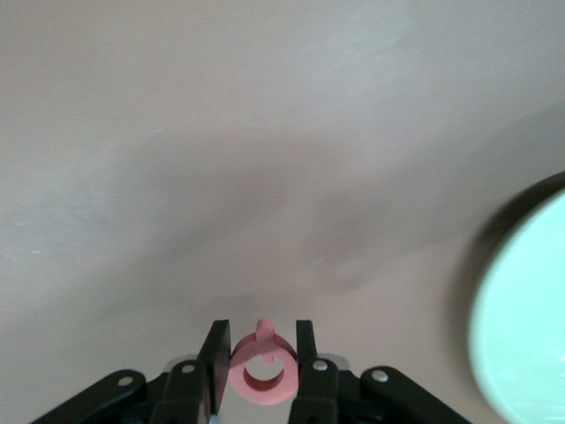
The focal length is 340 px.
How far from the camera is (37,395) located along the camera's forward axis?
256 mm

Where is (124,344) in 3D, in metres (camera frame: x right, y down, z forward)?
(-0.115, 0.094, 0.244)

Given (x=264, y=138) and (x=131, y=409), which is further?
(x=264, y=138)

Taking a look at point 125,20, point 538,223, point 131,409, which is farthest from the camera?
point 538,223

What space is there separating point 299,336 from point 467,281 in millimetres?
147

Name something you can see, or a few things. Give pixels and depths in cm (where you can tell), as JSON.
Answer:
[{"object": "pale green plate", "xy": [530, 327], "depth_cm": 23.5}, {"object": "red letter", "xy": [262, 370]}]

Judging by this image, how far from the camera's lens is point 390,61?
19.6 centimetres

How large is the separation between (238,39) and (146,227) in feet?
0.421

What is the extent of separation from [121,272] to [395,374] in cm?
18.9

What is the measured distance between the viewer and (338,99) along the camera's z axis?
20.1 centimetres

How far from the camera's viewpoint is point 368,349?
244 millimetres

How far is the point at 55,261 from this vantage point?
0.746 ft

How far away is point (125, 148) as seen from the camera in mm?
209

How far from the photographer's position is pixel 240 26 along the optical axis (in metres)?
0.191

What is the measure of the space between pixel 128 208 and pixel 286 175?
10.3 centimetres

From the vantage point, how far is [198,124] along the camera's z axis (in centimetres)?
20.5

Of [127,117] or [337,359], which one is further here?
[337,359]

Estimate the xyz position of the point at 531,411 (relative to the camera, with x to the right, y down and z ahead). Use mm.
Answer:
(174, 139, 239)
